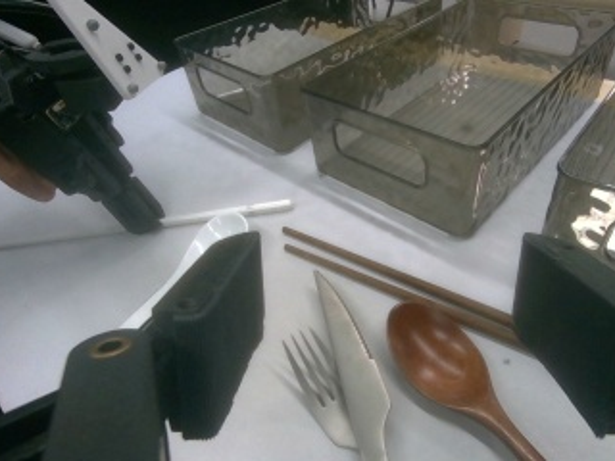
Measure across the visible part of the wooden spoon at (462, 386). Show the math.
Actual size ~ 3.1 cm
Edge pixels: (440, 405), (487, 367)
Apparent size = sqrt((487 - 440)**2 + (405 - 367)**2) = 60 px
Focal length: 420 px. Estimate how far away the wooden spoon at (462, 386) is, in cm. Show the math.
Depth = focal length * actual size / apparent size = 420 * 3.1 / 60 = 21.7 cm
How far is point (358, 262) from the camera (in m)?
0.285
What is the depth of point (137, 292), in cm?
28.6
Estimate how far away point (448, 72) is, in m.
0.467
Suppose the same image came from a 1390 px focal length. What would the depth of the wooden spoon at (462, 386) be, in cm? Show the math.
Depth = focal length * actual size / apparent size = 1390 * 3.1 / 60 = 71.8 cm
